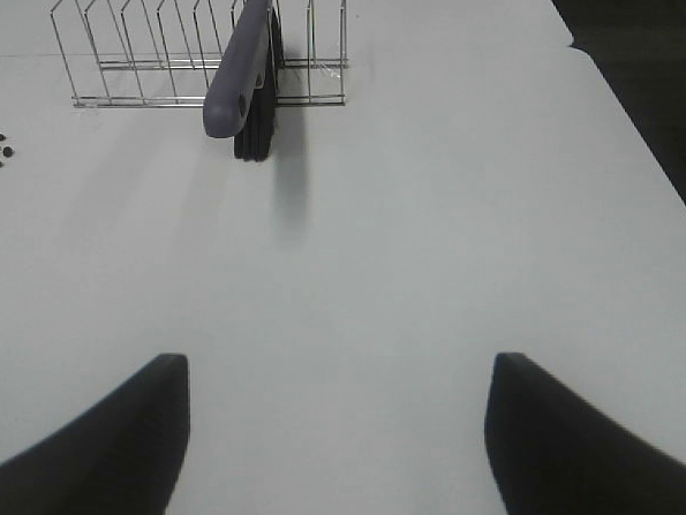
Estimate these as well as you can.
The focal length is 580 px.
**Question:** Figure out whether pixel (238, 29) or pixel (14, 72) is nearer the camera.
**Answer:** pixel (238, 29)

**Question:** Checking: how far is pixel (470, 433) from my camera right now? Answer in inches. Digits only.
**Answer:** 14.9

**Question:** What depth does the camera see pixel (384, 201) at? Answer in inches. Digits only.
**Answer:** 20.8

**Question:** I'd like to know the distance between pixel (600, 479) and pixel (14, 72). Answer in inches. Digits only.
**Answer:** 30.8

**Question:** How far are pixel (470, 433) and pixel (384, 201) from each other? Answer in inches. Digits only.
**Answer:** 8.9

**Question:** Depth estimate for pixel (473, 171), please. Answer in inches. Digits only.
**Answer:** 21.8

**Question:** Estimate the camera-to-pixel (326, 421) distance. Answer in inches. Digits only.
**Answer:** 15.1

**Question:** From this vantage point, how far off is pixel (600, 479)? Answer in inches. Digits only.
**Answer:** 3.1

